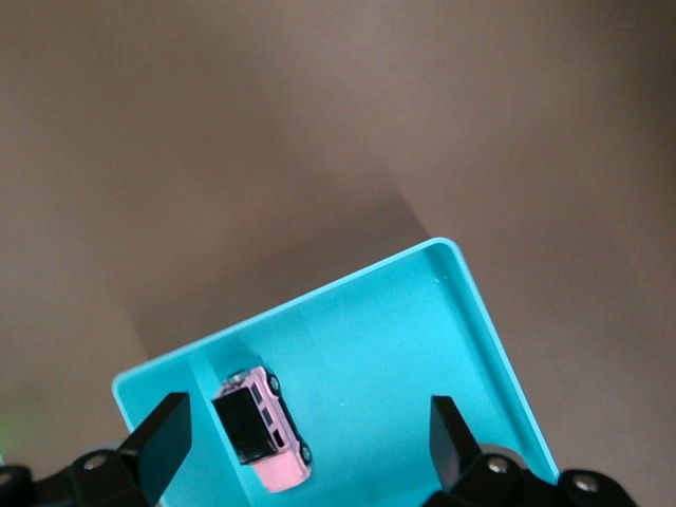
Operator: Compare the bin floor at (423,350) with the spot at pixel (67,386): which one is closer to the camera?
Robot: The bin floor at (423,350).
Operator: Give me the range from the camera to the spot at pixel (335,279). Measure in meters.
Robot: 0.420 meters.
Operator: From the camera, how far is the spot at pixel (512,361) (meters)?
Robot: 0.394 meters.
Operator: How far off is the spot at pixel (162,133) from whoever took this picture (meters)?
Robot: 0.446 meters.
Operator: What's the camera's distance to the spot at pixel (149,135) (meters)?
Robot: 0.448 meters.
